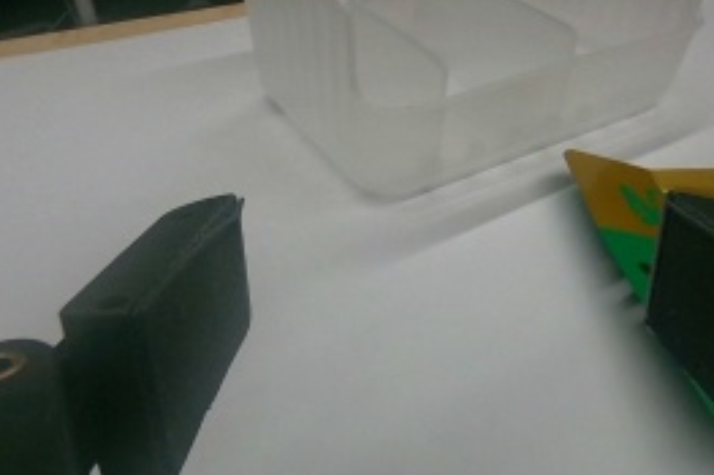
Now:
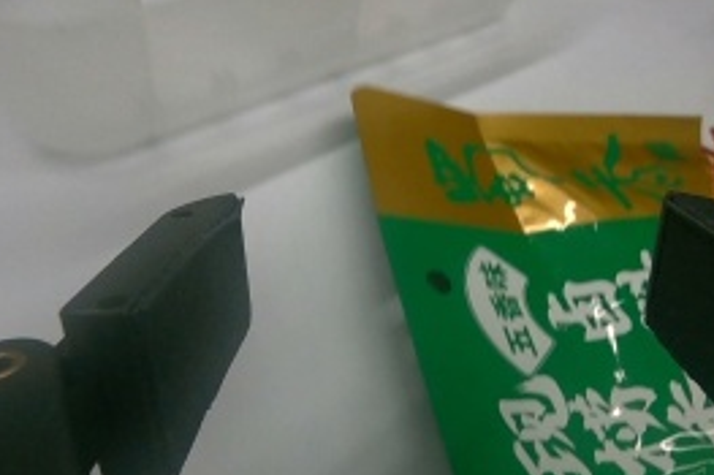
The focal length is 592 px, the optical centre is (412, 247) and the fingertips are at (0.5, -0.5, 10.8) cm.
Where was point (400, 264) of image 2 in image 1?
[620, 258]
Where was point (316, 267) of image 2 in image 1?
[551, 266]
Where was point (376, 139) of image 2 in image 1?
[586, 183]
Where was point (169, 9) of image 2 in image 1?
[460, 100]
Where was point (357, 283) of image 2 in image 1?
[582, 276]
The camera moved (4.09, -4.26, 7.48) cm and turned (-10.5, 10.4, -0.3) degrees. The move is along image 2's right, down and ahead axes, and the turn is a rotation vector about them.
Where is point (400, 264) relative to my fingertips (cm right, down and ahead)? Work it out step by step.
Same point in image 1: (620, 258)
Lens distortion: small
Corrected for the turn = (620, 258) rotated by (10.5, -10.4, 0.3) degrees = (507, 151)
Parallax in y = 151 - 264 = -113 px
Pixels from centre = 151 - 247 = -96 px
Depth = (focal length * move down - pixels from centre * move ahead) / parallax = (592 * (-4.26) - (-96) * 7.48) / (-113) = (-2521.92 - (-718.08)) / (-113) = -1803.84 / (-113) = 16.0 cm
Right of the camera = (x - centre x) * depth / focal length = (400 - 412) * 16.0 / 592 = -0.3 cm
Down from the camera = (y - centre y) * depth / focal length = (264 - 247) * 16.0 / 592 = 0.5 cm
From the fingertips = (right, down, depth) - fingertips = (-0.3, 0.5, 16.0) - (0.5, -0.5, 10.8) = (-0.8, 1.0, 5.2) cm
Between the fingers? no
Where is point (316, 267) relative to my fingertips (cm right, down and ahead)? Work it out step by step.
Same point in image 1: (551, 266)
Lens distortion: small
Corrected for the turn = (551, 266) rotated by (10.5, -10.4, 0.3) degrees = (442, 158)
Parallax in x = 442 - 316 = 126 px
Pixels from centre = 442 - 412 = 30 px
Depth = (focal length * move right - pixels from centre * move ahead) / parallax = (592 * 4.09 - 30 * 7.48) / 126 = (2421.28 - 224.4) / 126 = 2196.88 / 126 = 17.4 cm
Right of the camera = (x - centre x) * depth / focal length = (316 - 412) * 17.4 / 592 = -2.8 cm
Down from the camera = (y - centre y) * depth / focal length = (267 - 247) * 17.4 / 592 = 0.6 cm
From the fingertips = (right, down, depth) - fingertips = (-2.8, 0.6, 17.4) - (0.5, -0.5, 10.8) = (-3.3, 1.1, 6.6) cm
Between the fingers? no
